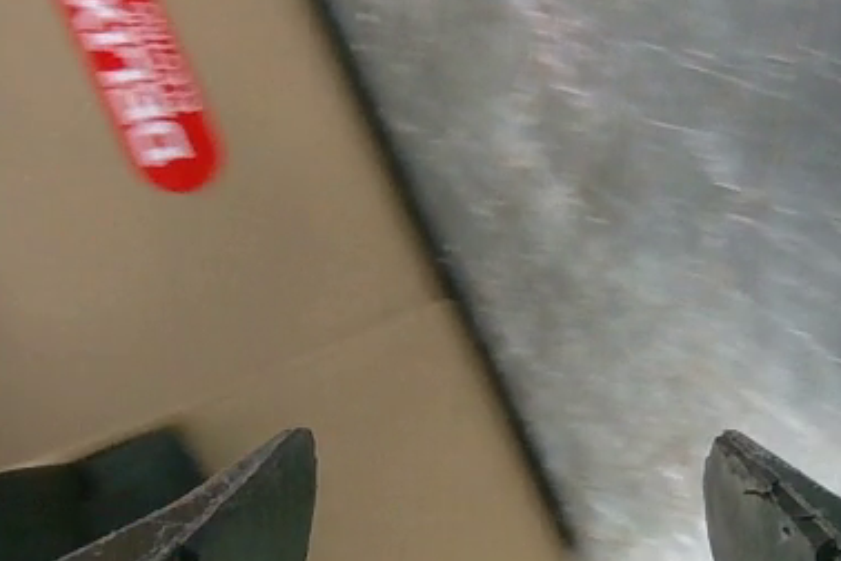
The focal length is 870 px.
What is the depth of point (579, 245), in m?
0.212
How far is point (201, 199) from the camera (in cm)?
24.7
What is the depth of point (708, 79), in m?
0.155
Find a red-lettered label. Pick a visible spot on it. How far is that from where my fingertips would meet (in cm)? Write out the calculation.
Where the fingertips would meet: pixel (506, 449), depth ≈ 14.9 cm
Red-lettered label: pixel (145, 81), depth ≈ 24.7 cm
Ahead = object depth - fingertip depth = 24.7 - 14.9 = 9.8 cm
Right of the fingertips ≈ -10.4 cm
Down from the fingertips ≈ -9.3 cm
Straight-line distance = sqrt(ahead^2 + right^2 + down^2) = sqrt(9.8^2 + (-10.4)^2 + (-9.3)^2) = 17.0 cm
